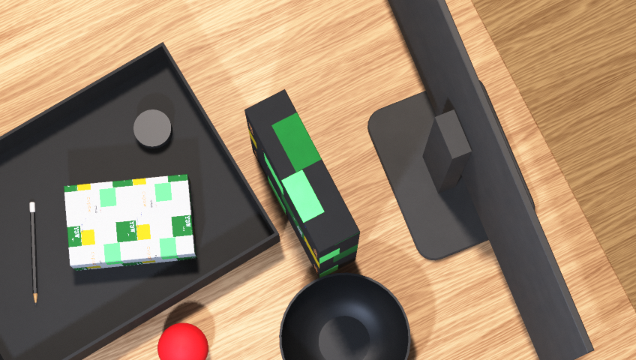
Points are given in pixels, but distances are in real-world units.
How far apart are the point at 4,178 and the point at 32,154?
0.05m

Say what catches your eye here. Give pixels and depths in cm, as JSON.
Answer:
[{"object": "monitor", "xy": [469, 178], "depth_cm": 229.9}]

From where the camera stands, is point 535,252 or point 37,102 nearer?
point 535,252

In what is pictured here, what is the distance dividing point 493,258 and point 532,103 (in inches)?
39.18

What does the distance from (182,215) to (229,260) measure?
88mm

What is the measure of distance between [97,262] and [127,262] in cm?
4.7

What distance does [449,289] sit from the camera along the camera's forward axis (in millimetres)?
2437

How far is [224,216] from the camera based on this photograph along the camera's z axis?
245.0 centimetres

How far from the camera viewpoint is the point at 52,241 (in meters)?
2.44

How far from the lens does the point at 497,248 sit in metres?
2.30

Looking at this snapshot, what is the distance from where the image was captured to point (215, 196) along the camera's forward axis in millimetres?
2455

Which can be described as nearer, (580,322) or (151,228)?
(580,322)

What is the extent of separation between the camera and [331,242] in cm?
215.8

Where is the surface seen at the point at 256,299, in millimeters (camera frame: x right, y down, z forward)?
(-82, 160, 2435)

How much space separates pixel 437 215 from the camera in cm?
244.3

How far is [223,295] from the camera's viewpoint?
7.992ft

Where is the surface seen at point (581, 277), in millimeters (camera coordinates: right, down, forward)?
(353, 131, 2439)

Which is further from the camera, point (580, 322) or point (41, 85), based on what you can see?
point (41, 85)
